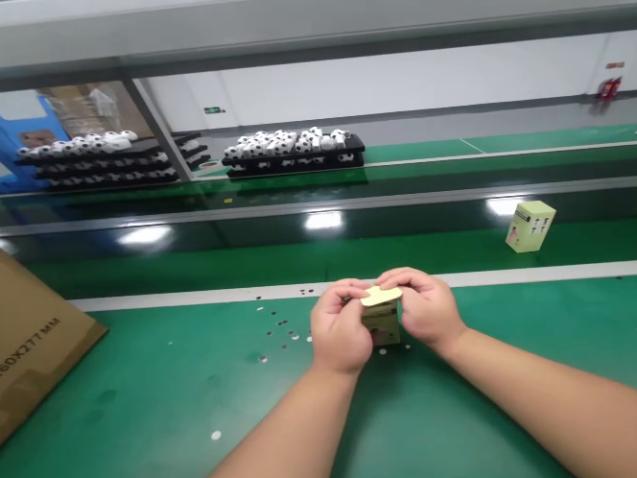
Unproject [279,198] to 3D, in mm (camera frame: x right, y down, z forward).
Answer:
(-160, -235, 1333)

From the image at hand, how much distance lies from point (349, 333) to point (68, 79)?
1170 millimetres

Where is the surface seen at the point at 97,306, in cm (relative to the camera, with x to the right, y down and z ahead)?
(-40.9, 16.6, 61.9)

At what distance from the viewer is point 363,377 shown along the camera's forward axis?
38.1 centimetres

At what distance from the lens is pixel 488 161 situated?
3.764ft

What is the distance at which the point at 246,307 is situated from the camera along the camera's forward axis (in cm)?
54.0

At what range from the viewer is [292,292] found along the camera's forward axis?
0.548 metres

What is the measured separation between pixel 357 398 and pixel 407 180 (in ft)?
3.544

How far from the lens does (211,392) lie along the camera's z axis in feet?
1.349

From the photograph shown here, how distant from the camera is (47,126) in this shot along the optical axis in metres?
1.391

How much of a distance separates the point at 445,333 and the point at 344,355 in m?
0.112

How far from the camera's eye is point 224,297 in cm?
57.1

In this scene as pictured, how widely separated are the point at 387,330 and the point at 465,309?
0.164 metres

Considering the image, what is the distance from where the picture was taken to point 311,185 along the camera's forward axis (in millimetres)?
1270

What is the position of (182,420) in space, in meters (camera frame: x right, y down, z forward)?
(-0.160, 0.289, 0.387)

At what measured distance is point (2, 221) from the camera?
4.823 feet

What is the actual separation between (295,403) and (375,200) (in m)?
0.822

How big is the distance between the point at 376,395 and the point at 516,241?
0.438m
